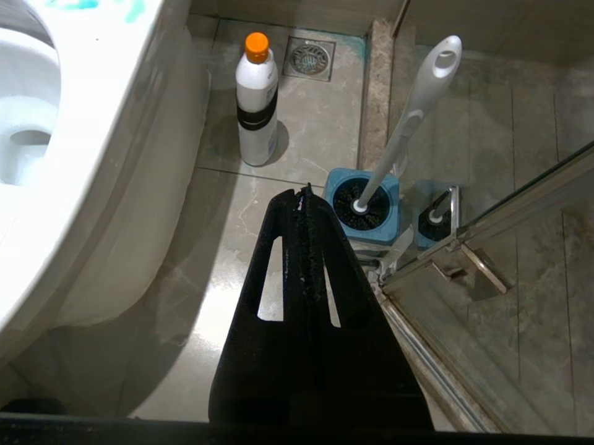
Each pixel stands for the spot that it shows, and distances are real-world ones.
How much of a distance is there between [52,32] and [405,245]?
17.84 inches

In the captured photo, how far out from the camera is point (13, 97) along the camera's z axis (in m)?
0.458

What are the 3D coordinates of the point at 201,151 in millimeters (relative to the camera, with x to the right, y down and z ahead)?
(-182, -136, 743)

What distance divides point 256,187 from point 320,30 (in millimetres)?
410

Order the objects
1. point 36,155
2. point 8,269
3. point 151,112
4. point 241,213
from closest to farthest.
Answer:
1. point 8,269
2. point 151,112
3. point 36,155
4. point 241,213

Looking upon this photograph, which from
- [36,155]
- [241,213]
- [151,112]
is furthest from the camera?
[241,213]

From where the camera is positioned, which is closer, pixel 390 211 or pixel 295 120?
pixel 390 211

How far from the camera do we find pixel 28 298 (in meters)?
0.264

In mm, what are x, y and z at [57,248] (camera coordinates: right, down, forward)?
(-176, 19, 275)

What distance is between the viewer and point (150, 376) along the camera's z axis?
2.017 ft

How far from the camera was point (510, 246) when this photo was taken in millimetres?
334

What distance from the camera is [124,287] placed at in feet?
1.920

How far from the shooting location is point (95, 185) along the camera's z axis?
0.300m

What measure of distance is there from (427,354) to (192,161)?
1.706 ft

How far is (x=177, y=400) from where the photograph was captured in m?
0.607

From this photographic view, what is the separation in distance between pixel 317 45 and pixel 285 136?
245 millimetres

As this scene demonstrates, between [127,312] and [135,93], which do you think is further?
[127,312]

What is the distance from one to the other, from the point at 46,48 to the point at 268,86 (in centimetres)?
27.9

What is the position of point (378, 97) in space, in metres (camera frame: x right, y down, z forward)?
(0.159, -0.244, 0.793)

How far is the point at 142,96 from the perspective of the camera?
13.74 inches

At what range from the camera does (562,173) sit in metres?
0.248

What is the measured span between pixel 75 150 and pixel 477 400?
2.018ft

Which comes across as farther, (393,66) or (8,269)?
(393,66)
